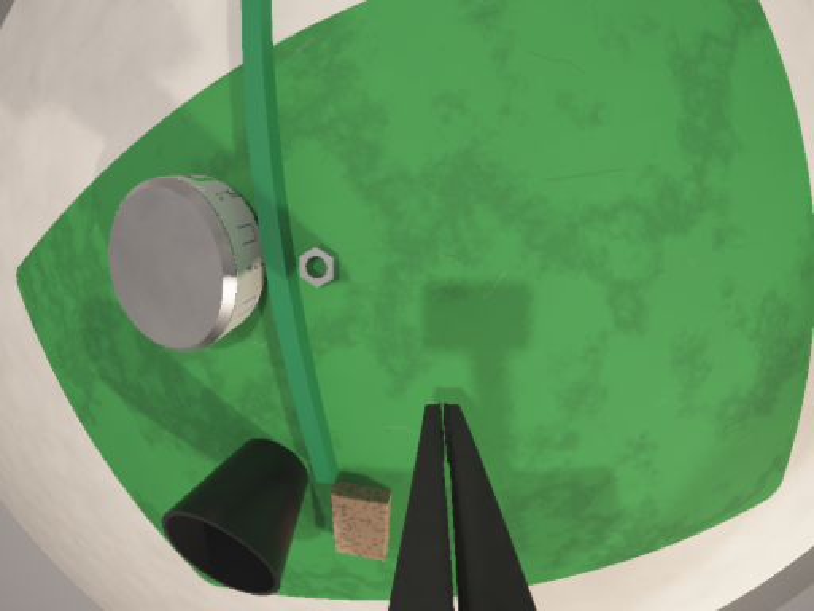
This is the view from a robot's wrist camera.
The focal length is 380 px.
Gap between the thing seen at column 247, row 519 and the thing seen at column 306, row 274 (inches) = 4.2 in
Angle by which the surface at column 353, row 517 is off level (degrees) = 0 deg
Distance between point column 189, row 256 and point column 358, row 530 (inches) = 7.4 in
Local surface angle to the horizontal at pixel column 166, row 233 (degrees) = 0 deg
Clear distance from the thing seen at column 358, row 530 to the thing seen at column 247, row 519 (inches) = 0.7 in
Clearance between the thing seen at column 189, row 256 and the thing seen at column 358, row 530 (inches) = 4.4 in
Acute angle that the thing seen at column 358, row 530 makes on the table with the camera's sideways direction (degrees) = 86 deg
